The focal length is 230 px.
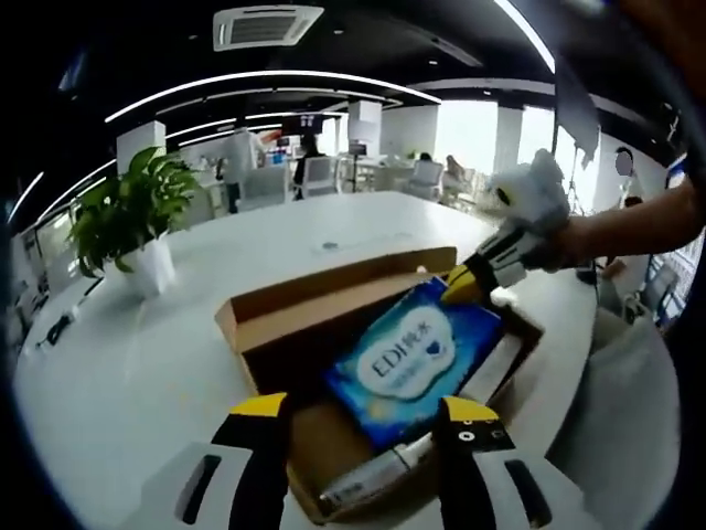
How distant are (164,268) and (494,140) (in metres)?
5.007

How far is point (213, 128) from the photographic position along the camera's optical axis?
13.467 feet

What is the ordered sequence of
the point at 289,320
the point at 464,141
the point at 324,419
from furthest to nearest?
the point at 464,141
the point at 289,320
the point at 324,419

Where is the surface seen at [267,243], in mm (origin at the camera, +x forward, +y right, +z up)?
(601, -273, 130)

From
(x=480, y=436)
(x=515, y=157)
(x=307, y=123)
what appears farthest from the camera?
(x=515, y=157)

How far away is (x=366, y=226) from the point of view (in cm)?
72.1

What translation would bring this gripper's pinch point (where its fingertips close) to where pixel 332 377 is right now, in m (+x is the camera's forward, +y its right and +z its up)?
(0.102, -0.031, -0.038)

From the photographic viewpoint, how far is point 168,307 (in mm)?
353

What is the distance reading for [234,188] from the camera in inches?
83.61

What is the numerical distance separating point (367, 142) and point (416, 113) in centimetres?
252.6

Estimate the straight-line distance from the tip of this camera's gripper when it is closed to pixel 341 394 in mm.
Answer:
105

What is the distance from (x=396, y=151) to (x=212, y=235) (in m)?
5.720

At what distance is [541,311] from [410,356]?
1.183 ft

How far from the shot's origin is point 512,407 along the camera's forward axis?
224 mm

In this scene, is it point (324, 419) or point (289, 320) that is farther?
point (289, 320)

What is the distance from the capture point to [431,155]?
448.0 centimetres

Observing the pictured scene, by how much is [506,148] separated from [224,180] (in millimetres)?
4623

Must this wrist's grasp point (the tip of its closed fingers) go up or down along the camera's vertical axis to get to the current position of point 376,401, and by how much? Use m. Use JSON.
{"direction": "down", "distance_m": 0.054}

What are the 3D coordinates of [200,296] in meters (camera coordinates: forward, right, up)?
(0.391, -0.338, -0.012)

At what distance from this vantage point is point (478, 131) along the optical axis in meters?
3.472

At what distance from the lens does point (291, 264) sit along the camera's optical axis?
505 mm

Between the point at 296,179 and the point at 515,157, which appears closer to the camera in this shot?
the point at 296,179

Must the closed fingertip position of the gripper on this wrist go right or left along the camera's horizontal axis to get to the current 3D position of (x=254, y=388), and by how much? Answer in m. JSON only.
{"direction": "left", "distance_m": 0.083}

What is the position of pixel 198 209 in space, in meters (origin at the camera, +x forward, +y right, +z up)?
(2.256, -2.111, 1.023)

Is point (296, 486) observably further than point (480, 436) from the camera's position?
Yes

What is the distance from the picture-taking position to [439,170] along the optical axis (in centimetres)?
273.2

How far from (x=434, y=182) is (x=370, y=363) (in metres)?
3.138
